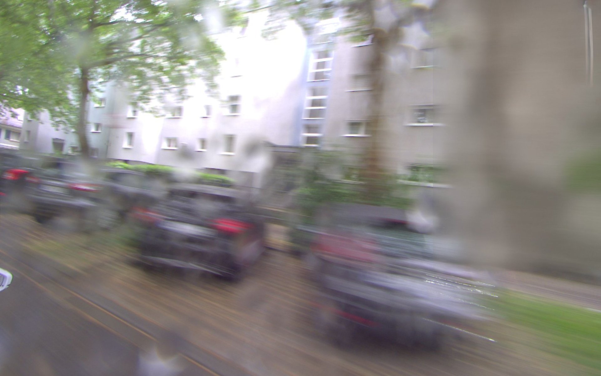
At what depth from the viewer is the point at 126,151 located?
28.4m

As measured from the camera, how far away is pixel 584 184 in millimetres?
11410

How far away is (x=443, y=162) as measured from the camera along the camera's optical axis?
1410 cm

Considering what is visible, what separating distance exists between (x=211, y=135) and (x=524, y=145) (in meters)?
19.0

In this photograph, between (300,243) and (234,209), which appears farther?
(300,243)

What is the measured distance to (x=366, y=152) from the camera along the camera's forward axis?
701 centimetres

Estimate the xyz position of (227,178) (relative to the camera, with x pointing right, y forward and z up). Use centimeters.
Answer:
(-525, 2176, 120)

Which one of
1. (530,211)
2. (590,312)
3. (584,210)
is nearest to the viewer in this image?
(590,312)

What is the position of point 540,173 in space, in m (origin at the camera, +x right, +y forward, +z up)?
(9.49, 12.28, 0.88)

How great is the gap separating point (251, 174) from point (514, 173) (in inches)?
573

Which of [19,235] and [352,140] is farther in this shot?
[352,140]

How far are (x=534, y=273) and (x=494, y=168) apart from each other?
16.6 ft

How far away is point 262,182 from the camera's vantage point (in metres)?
21.2

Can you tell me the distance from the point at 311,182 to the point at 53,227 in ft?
20.9

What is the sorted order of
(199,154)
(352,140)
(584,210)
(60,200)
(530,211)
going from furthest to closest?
1. (199,154)
2. (352,140)
3. (530,211)
4. (584,210)
5. (60,200)

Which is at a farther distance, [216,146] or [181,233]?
[216,146]

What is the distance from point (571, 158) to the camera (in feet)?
38.8

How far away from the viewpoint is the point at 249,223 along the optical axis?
4.60 meters

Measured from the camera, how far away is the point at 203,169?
23.1 m

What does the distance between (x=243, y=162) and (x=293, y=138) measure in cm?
456

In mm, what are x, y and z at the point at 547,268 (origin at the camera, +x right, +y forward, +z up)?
(7567, 9500, -2119)

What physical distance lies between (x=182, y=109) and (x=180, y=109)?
59cm

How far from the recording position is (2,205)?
8155 millimetres
